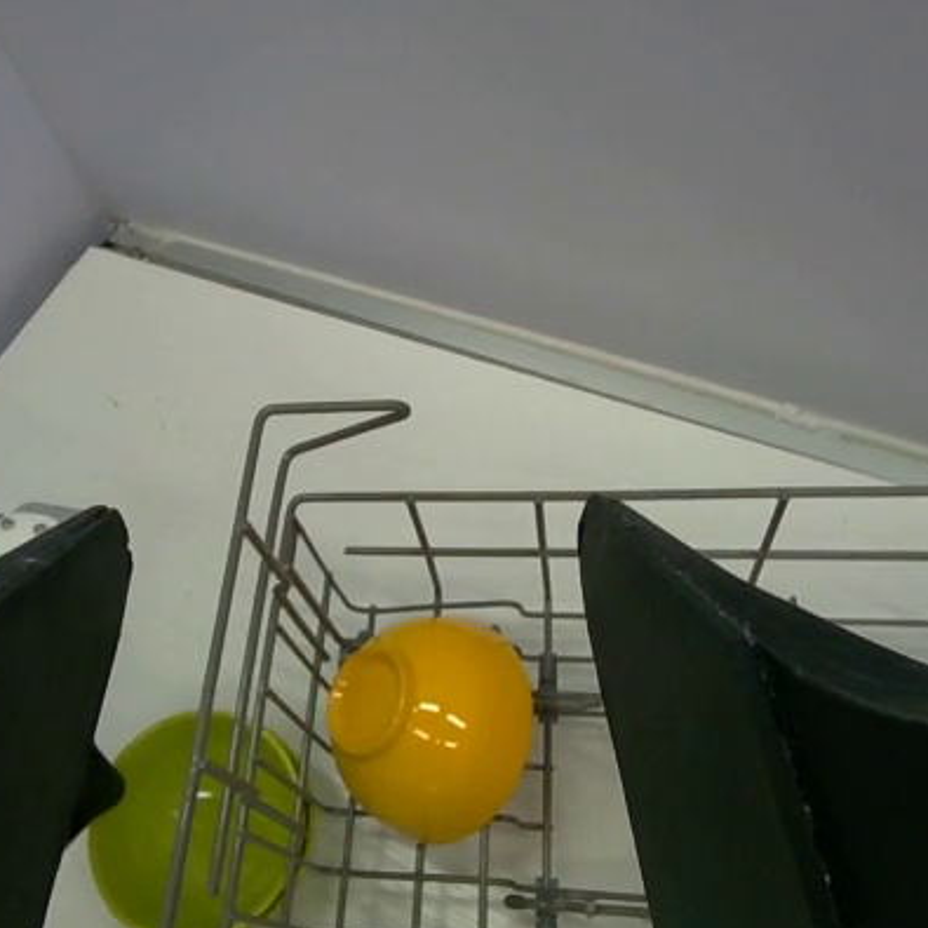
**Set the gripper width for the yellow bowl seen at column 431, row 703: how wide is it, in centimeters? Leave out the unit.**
9.4

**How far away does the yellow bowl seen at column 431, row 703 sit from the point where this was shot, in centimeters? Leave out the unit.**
42.6

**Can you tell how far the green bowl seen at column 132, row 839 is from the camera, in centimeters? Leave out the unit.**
49.0

